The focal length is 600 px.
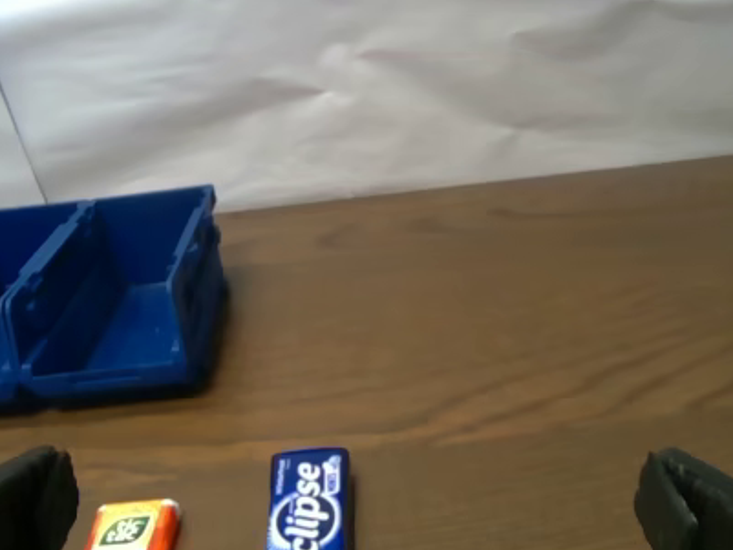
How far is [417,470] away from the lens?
313 millimetres

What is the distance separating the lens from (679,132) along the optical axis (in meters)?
0.614

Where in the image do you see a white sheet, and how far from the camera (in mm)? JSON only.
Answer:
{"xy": [388, 57], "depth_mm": 551}

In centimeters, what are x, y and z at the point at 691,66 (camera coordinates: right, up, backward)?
(31.7, 20.3, -57.7)

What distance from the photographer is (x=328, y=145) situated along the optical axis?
59.0 cm

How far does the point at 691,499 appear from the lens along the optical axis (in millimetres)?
87

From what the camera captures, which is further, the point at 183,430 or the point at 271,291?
the point at 271,291

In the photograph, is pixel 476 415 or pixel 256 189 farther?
pixel 256 189

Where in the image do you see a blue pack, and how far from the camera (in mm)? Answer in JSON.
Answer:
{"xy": [306, 516], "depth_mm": 267}

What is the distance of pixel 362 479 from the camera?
31.1 centimetres

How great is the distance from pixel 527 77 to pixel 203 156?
32.3 cm

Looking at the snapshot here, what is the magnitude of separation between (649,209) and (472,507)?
0.368 meters

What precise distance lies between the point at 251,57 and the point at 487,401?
0.374 m

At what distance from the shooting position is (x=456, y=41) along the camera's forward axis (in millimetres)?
548

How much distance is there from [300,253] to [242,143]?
136mm

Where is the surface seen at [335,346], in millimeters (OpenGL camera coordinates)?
(-21, -49, -410)

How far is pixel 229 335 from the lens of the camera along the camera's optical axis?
433 mm

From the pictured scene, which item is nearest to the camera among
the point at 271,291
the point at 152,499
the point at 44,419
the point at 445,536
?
the point at 445,536

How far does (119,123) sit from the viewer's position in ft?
1.841
